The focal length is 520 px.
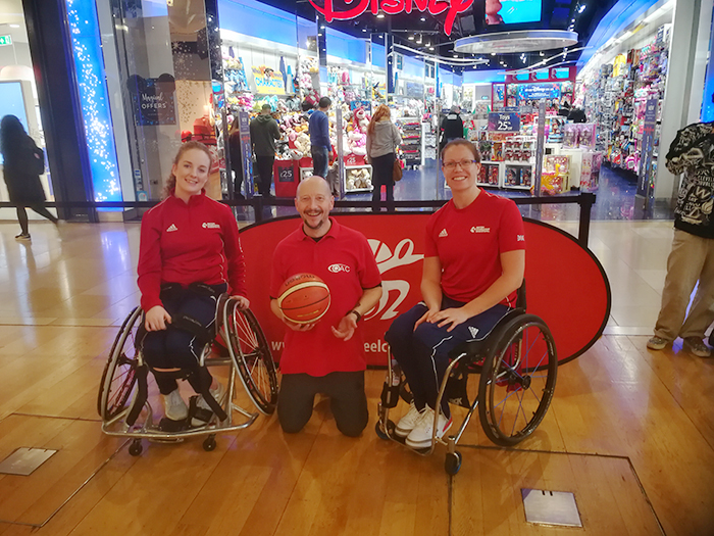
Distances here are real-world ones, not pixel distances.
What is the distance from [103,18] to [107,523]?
7.74 metres

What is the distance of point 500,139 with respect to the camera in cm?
980

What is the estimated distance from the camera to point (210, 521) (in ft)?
6.39

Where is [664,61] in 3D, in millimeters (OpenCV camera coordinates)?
(5216, -3495, 8891)

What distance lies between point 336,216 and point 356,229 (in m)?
0.14

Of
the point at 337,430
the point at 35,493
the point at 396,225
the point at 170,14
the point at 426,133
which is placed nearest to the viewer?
the point at 35,493

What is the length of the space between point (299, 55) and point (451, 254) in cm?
858

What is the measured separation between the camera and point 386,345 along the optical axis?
10.0 feet

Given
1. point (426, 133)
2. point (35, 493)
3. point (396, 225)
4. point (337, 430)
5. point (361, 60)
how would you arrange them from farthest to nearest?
point (426, 133) → point (361, 60) → point (396, 225) → point (337, 430) → point (35, 493)

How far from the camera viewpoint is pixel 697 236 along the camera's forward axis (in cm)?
309

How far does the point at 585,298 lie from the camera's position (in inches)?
116

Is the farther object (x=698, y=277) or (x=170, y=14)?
(x=170, y=14)

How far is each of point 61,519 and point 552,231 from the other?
2644 mm

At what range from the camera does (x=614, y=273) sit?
15.8 feet

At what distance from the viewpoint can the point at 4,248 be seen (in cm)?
670

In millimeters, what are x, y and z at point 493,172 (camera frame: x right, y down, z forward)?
(2634, -1855, 10141)

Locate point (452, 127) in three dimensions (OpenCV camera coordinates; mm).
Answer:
(1798, -2654, 9883)

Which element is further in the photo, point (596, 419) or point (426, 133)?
point (426, 133)

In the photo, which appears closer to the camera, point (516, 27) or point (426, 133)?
point (516, 27)

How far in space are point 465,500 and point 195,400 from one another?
1252 mm

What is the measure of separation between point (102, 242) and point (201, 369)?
214 inches

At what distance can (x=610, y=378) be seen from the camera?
296 centimetres

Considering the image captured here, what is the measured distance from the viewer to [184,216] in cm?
240
